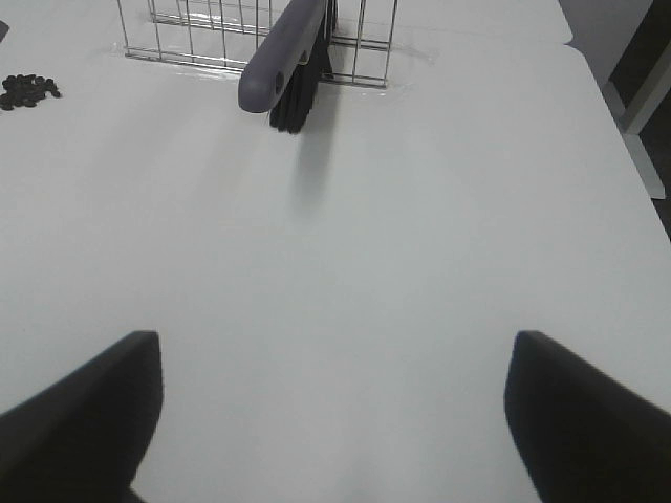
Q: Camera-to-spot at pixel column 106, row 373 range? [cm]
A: Approx. 9.4 cm.
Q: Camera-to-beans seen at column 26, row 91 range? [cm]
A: Approx. 53.8 cm.
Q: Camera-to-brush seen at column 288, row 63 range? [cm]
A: Approx. 39.3 cm.
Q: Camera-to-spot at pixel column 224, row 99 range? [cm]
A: Approx. 56.0 cm.
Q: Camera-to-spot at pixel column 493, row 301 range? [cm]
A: Approx. 41.6 cm.
